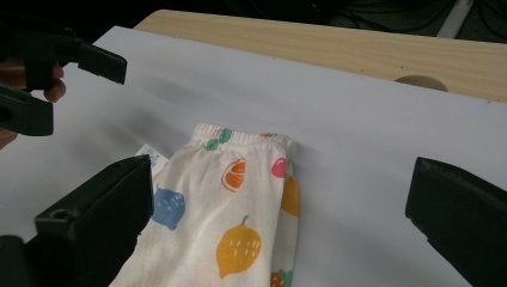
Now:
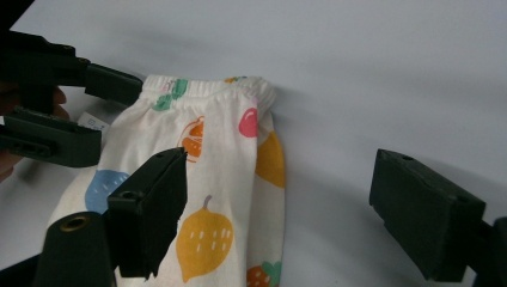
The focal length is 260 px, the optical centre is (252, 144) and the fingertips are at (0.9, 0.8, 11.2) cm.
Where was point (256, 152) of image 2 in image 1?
[283, 189]
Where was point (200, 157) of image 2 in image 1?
[240, 187]
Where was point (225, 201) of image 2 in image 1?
[257, 221]
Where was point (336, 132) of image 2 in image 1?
[339, 181]
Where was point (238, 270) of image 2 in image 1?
[263, 272]
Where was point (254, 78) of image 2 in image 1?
[282, 136]
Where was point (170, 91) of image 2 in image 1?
[218, 137]
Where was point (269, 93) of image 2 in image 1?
[293, 148]
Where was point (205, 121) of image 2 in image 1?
[246, 162]
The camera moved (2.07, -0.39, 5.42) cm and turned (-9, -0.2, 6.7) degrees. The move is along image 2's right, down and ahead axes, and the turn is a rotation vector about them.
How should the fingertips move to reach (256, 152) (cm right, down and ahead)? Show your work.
In image 1: (283, 189)
Lens distortion: small
Corrected for the turn = (283, 189) rotated by (9, 0.2, -6.7) degrees = (286, 144)
Shift in x = 286 - 256 = 30 px
Pixels from centre = 286 - 252 = 34 px
Depth = (focal length × move right - pixels from centre × move ahead) / shift = (260 × 2.07 - 34 × 5.42) / 30 = (538.2 - 184.28) / 30 = 353.92 / 30 = 11.8 cm
Right of the camera = (x - centre x) × depth / focal length = (256 - 252) × 11.8 / 260 = 0.2 cm
Down from the camera = (y - centre y) × depth / focal length = (152 - 144) × 11.8 / 260 = 0.4 cm
From the fingertips = (right, down, depth) - fingertips = (0.2, 0.4, 11.8) - (0.9, 0.8, 11.2) = (-0.7, -0.4, 0.6) cm
Would the fingertips close on that exact spot? maybe
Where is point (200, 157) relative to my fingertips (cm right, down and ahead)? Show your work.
In image 1: (240, 187)
Lens distortion: small
Corrected for the turn = (240, 187) rotated by (9, 0.2, -6.7) degrees = (244, 147)
Shift in x = 244 - 200 = 44 px
Pixels from centre = 244 - 252 = -8 px
Depth = (focal length × move right - pixels from centre × move ahead) / shift = (260 × 2.07 - (-8) × 5.42) / 44 = (538.2 - (-43.36)) / 44 = 581.56 / 44 = 13.2 cm
Right of the camera = (x - centre x) × depth / focal length = (200 - 252) × 13.2 / 260 = -2.6 cm
Down from the camera = (y - centre y) × depth / focal length = (157 - 144) × 13.2 / 260 = 0.7 cm
From the fingertips = (right, down, depth) - fingertips = (-2.6, 0.7, 13.2) - (0.9, 0.8, 11.2) = (-3.5, -0.1, 2.0) cm
Would the fingertips close on that exact spot? no
